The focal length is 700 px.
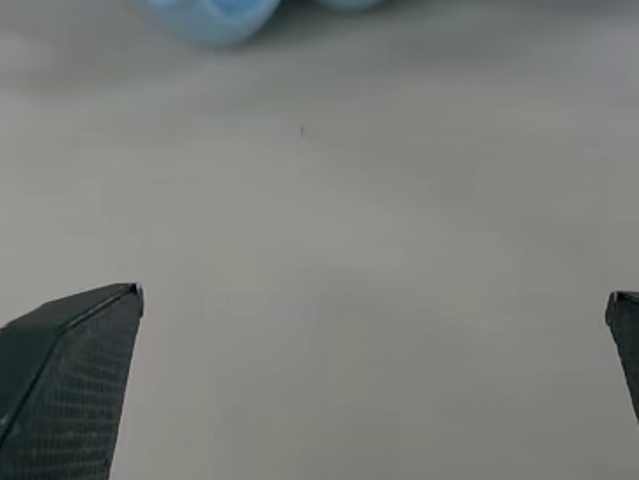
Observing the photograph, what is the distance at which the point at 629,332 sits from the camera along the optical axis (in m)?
0.10

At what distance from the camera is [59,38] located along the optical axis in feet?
0.67

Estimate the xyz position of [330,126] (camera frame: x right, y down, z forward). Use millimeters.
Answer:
(3, -30, 188)

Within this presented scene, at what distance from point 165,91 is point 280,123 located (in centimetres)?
3.3

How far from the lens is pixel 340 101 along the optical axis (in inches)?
7.67

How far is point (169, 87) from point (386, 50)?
0.217 ft

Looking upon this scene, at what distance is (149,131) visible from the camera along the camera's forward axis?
0.591 ft

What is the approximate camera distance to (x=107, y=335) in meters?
0.09

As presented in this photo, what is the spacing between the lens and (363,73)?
204mm

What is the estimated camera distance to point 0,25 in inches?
8.06

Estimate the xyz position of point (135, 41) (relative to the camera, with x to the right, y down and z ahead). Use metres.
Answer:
(-0.054, -0.058, 0.205)

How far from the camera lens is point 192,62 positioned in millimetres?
201

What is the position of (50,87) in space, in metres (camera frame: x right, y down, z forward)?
(-0.072, -0.041, 0.189)

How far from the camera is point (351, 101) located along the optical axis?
0.641 ft
